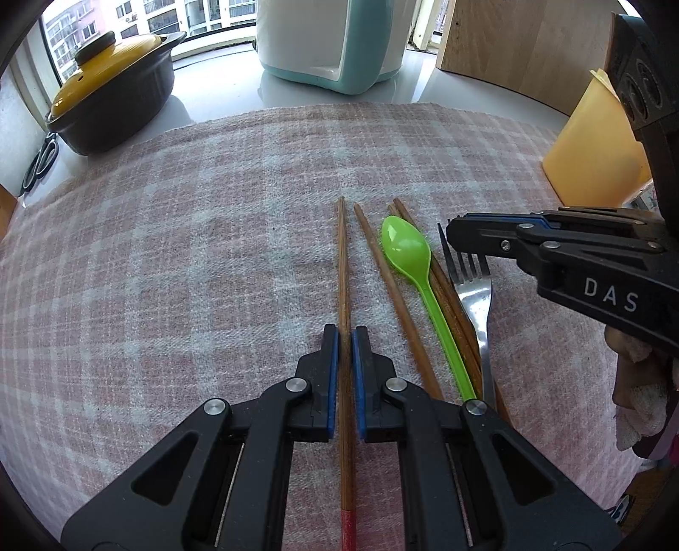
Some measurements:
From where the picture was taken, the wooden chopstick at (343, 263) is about 14 centimetres away.
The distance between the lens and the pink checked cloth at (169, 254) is 13 centimetres.
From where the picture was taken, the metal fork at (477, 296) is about 14 centimetres away.
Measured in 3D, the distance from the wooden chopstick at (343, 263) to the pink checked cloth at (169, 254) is 11 centimetres.
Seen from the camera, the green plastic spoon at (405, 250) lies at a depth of 14 centimetres.
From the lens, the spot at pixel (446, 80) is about 27 centimetres away.
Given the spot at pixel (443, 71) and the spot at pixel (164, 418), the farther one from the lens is the spot at pixel (443, 71).
